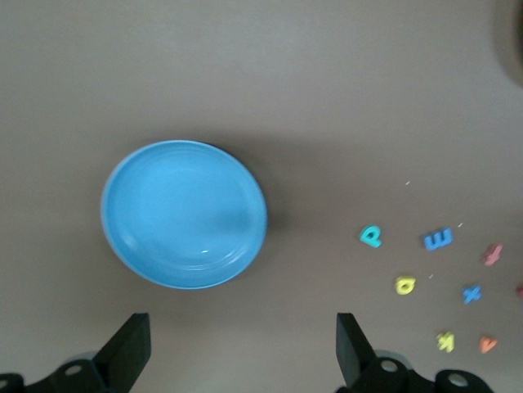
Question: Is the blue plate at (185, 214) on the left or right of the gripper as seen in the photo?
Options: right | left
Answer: left

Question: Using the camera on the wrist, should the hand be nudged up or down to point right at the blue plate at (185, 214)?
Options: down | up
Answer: up

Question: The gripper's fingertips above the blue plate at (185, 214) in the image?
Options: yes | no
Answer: no

